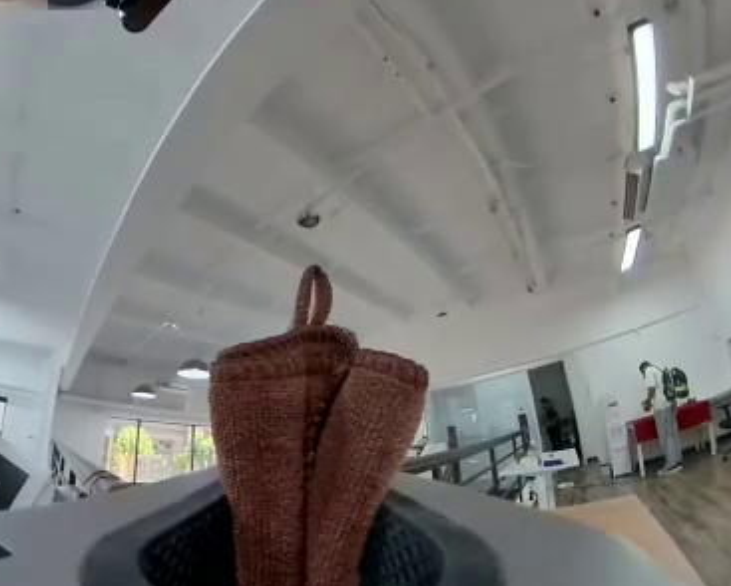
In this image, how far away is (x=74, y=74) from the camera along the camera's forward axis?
1.526 m

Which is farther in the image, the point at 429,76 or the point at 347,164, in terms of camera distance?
the point at 347,164

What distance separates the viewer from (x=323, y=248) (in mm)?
4280

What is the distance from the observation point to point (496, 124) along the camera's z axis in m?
2.556

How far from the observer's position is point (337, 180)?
3.170m

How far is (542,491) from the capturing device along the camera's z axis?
189.8 centimetres

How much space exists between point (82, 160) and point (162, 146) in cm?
257.1

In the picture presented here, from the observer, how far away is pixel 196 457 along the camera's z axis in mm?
6689

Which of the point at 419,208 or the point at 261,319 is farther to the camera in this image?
the point at 261,319

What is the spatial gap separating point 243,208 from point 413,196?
6.436ft

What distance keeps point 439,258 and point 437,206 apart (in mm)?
1157

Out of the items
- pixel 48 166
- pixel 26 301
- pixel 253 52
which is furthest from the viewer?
pixel 26 301

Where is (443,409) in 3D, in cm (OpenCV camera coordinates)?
(186.7, 264.8, 679.1)

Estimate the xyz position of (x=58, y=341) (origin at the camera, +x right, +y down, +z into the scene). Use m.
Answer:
(-5.029, 0.743, 3.349)

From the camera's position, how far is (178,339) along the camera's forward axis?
5.861m

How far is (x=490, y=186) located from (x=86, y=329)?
14.884ft

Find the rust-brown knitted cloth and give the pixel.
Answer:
(307, 461)

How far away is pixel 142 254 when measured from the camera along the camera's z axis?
1.493 m
